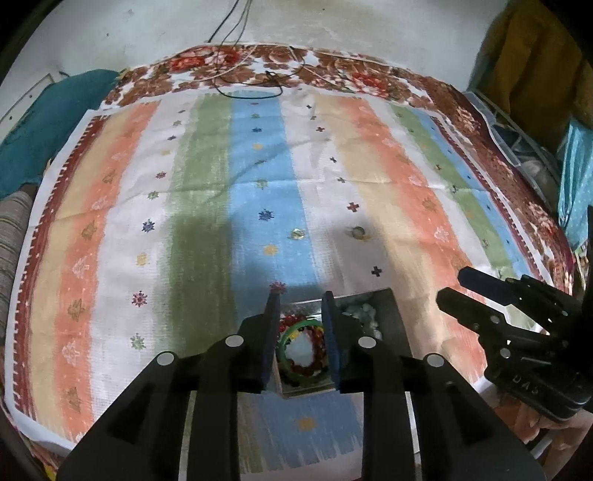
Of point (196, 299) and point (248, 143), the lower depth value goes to point (196, 299).
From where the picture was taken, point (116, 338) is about 198 mm away.
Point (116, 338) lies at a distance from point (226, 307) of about 159 mm.
